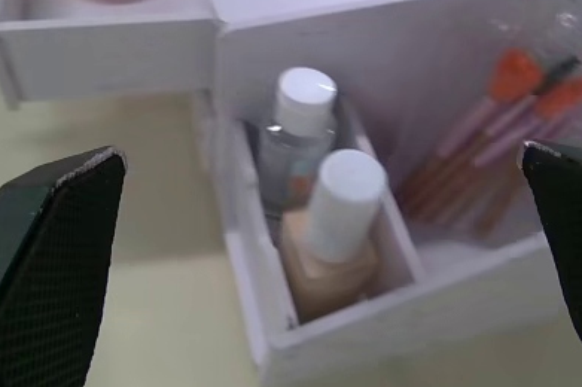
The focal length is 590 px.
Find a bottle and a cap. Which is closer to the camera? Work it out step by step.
Bottle: pixel (326, 249), depth: about 22.3 cm
Cap: pixel (350, 188), depth: about 20.1 cm
Depths: 20.1 < 22.3
Closer: cap
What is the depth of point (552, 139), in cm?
28.2
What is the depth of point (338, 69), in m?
0.273
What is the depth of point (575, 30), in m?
0.263
